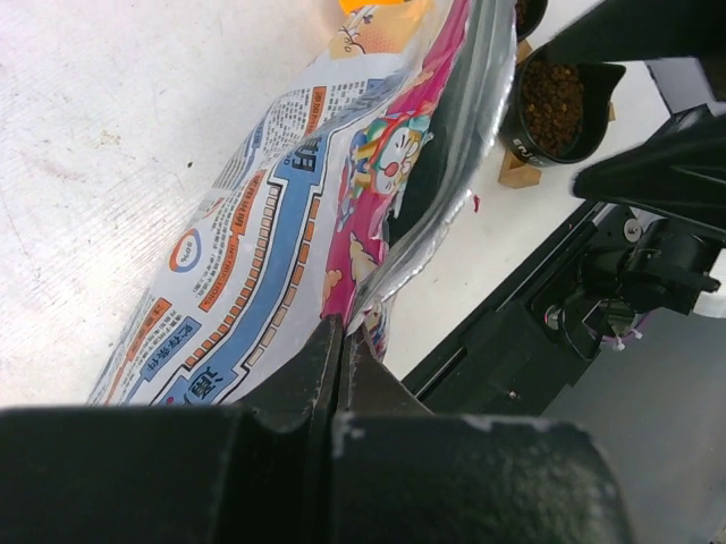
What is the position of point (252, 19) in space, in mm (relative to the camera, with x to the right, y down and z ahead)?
(-101, -240, 412)

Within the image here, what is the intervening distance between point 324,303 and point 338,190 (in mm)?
41

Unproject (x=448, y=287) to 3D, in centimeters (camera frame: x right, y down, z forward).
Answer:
(9.6, 1.1, 49.0)

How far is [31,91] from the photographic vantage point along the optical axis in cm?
35.6

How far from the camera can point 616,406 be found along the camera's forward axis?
581 mm

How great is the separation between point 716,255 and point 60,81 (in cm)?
59.0

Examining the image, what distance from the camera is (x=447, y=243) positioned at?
48.8 cm

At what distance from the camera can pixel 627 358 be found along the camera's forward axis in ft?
1.92

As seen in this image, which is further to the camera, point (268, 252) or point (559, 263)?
point (559, 263)

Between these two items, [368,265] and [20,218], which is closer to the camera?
[368,265]

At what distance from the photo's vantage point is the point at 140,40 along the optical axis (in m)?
0.38

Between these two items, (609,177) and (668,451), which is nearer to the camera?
(609,177)

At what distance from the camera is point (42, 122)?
0.36 metres

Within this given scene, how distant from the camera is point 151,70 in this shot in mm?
384

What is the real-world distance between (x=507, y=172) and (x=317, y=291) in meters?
0.40

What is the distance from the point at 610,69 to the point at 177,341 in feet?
1.69

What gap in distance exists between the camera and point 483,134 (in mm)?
125

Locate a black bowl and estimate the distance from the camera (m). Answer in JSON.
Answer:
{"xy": [524, 130], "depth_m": 0.453}
